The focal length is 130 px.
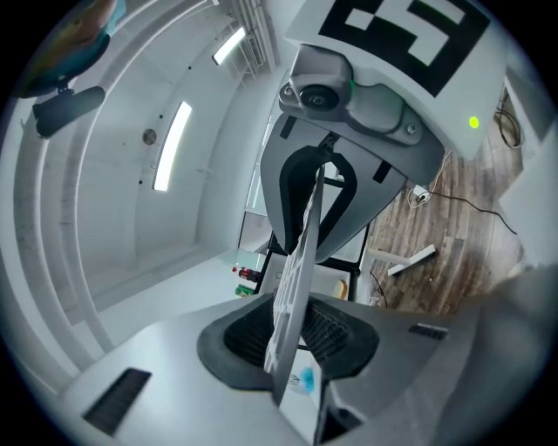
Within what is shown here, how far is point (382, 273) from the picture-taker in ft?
4.143

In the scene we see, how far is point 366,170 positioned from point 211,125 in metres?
3.407

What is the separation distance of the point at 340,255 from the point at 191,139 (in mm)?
2983

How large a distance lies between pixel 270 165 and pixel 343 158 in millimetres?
64

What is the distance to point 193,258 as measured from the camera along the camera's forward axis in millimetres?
2263

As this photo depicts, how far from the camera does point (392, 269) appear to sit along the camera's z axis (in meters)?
1.018

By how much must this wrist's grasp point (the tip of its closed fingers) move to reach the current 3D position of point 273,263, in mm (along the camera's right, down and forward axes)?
(-48, 147, 560)

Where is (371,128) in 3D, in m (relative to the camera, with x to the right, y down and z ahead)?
(0.061, -0.065, 0.066)

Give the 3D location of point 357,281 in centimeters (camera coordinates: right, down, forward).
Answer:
(38.3, 28.6, 58.2)

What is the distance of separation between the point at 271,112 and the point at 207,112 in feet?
4.896

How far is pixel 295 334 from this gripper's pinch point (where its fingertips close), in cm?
5.5

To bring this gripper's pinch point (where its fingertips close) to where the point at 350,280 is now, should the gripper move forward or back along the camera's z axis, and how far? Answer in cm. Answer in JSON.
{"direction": "forward", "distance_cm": 47.4}

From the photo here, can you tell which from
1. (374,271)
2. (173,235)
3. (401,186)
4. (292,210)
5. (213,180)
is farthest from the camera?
(213,180)

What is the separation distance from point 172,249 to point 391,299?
3.454 meters

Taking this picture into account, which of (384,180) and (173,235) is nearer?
(384,180)

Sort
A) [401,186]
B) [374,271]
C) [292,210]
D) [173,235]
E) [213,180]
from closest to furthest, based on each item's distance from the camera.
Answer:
[401,186]
[292,210]
[374,271]
[173,235]
[213,180]

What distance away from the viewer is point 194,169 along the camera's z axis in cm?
228.2

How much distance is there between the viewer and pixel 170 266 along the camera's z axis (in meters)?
1.683

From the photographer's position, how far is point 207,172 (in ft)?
8.638

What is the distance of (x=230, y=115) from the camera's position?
8.232 ft

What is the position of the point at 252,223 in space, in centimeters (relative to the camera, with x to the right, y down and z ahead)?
(-67.2, -4.1, 303.7)

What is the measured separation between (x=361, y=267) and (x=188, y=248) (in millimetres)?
3178

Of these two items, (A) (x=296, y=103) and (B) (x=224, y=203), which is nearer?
(A) (x=296, y=103)

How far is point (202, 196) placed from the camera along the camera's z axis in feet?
9.025

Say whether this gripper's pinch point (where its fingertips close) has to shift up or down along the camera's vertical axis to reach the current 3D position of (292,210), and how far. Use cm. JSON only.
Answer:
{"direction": "up", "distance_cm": 6.8}

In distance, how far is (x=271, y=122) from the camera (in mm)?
2675

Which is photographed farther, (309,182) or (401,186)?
(309,182)
